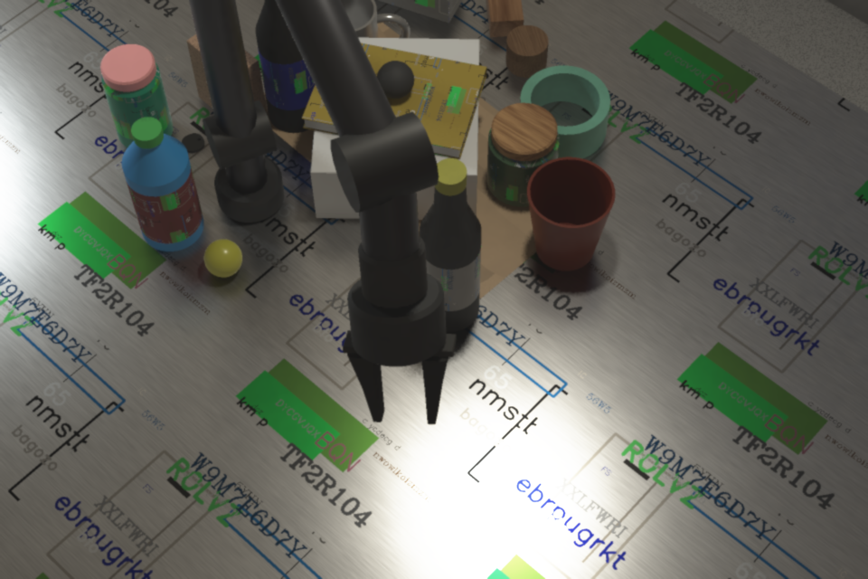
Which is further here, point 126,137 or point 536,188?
point 126,137

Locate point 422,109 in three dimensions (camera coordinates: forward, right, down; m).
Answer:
(1.563, -0.012, -0.190)

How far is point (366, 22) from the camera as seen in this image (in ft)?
5.627

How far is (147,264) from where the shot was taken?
157.7cm

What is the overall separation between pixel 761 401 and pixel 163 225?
637 millimetres

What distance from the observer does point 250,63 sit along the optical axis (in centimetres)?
160.2

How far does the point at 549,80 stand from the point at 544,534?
0.529 meters

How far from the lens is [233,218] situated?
1601 millimetres

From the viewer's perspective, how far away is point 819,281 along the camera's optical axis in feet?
5.108

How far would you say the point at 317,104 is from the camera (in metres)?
1.567

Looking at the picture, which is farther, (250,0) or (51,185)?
(250,0)

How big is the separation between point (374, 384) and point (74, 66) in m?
0.758

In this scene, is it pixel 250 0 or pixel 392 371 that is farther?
pixel 250 0

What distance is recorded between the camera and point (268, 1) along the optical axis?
152.2 cm

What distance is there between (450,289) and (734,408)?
306 mm

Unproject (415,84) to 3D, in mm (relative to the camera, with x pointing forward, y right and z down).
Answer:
(1581, -20, -218)

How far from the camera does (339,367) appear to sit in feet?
4.942
